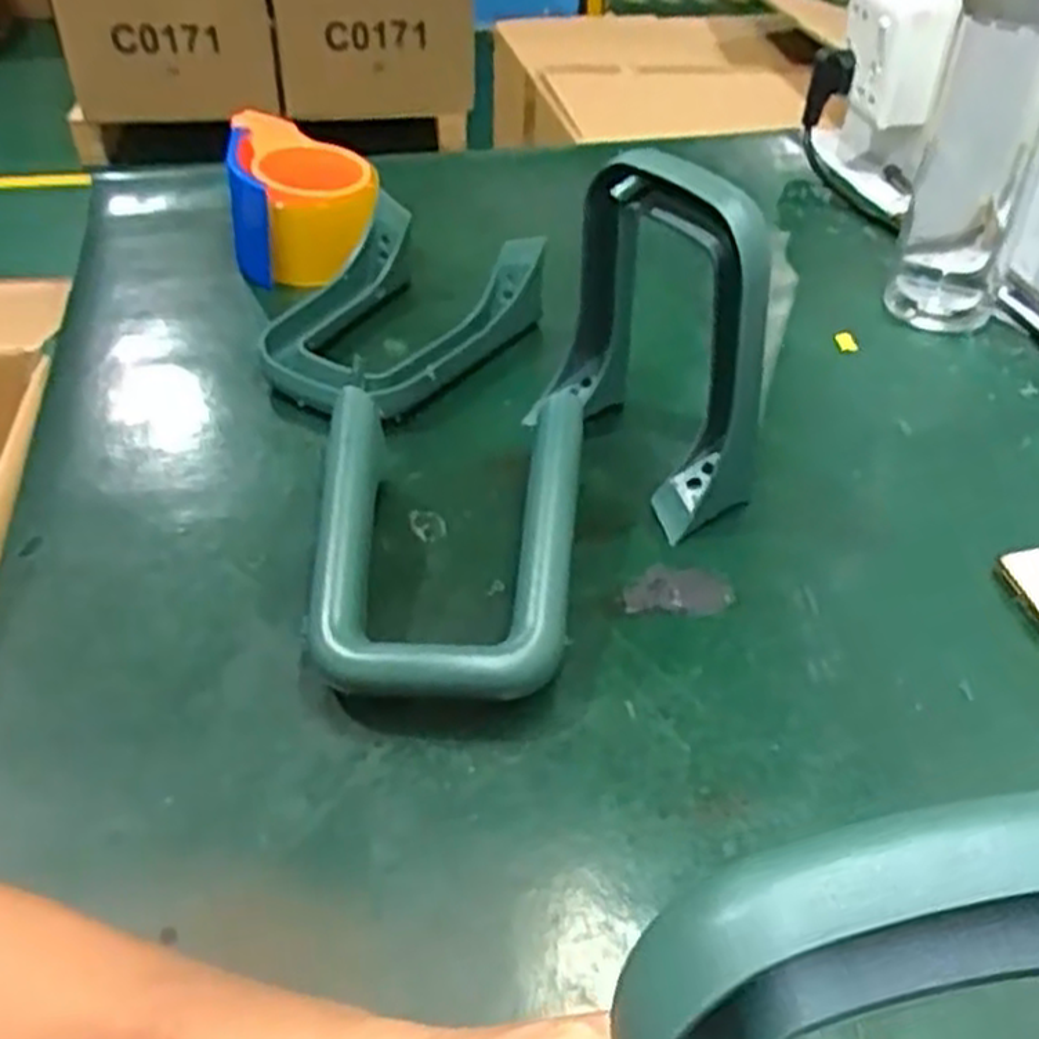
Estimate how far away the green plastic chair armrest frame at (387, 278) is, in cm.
61.7
